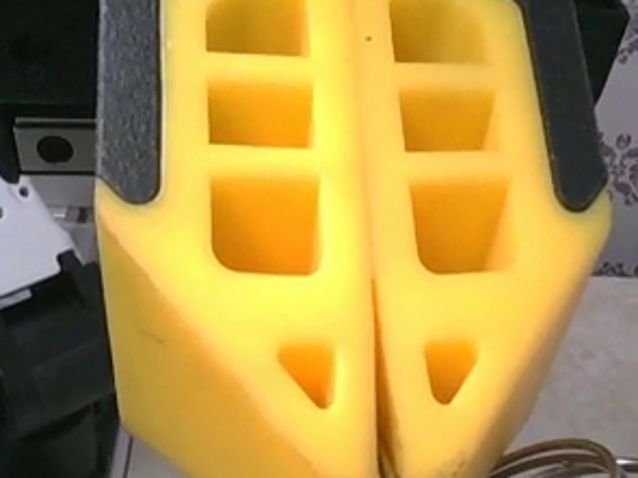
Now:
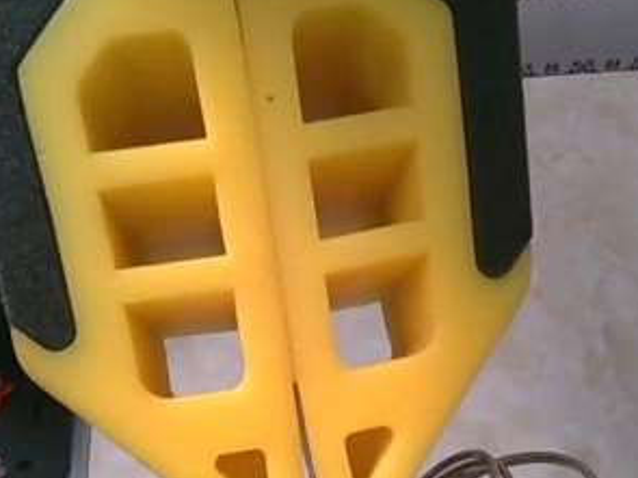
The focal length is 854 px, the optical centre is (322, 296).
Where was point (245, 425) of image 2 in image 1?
moved
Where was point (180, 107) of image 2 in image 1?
moved
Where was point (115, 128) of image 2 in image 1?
moved
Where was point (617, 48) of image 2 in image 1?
out of view
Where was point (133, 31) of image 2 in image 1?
moved
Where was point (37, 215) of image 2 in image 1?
moved
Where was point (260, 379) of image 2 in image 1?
moved
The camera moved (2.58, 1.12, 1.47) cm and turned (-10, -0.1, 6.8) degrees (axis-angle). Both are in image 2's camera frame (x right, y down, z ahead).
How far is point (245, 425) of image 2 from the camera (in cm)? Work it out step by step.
Match in image 1: it moved, so can't triangulate
Estimated depth ≈ 8.6 cm
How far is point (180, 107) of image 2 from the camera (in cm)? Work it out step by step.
Match in image 1: it moved, so can't triangulate
Estimated depth ≈ 8.8 cm
